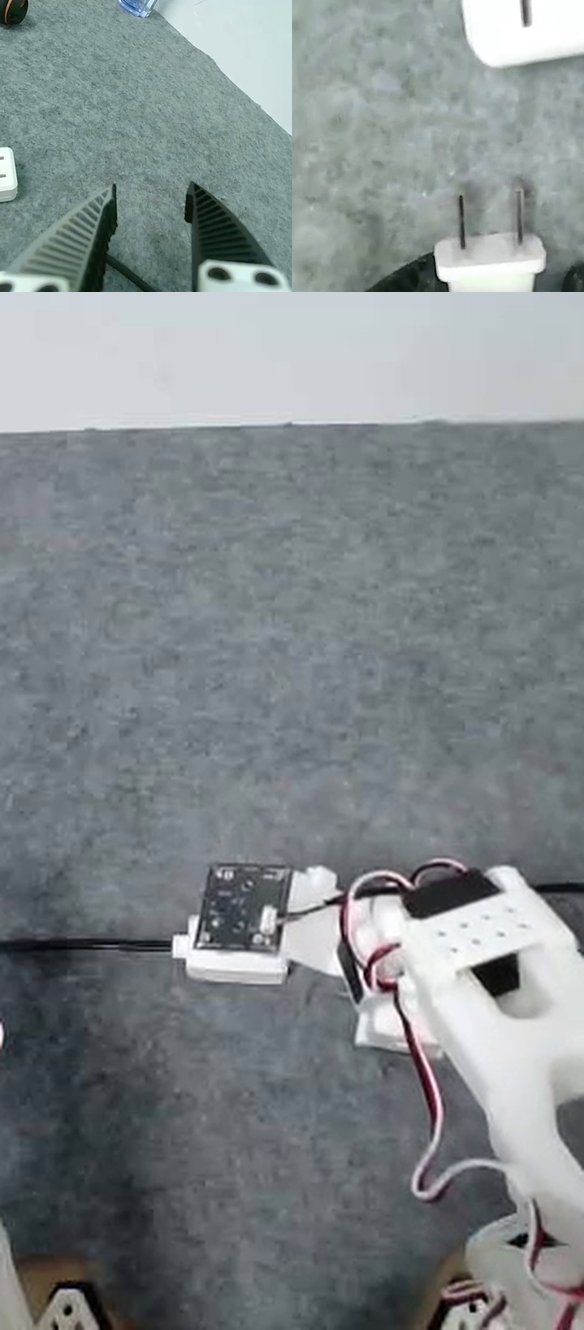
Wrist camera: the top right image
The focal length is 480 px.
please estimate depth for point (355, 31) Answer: 10.0 cm
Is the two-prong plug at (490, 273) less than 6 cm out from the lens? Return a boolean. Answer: false
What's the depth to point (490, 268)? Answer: 10.1 cm
